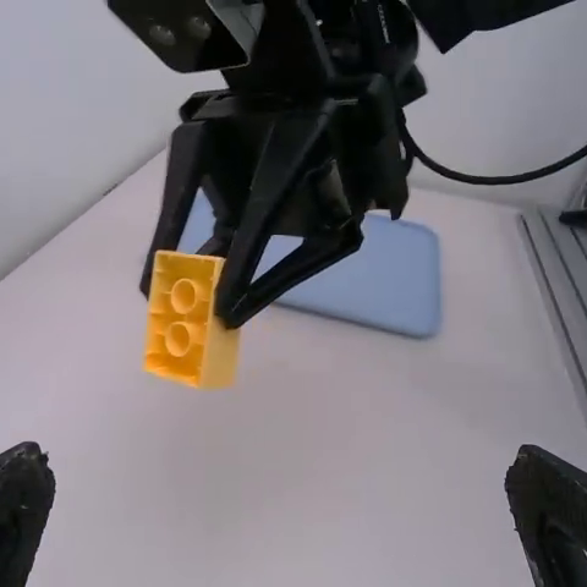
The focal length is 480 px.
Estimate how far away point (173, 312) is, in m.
0.181
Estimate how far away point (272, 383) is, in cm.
48.6
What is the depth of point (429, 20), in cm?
21.7
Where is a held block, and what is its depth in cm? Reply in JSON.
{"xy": [190, 322], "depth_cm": 17.6}
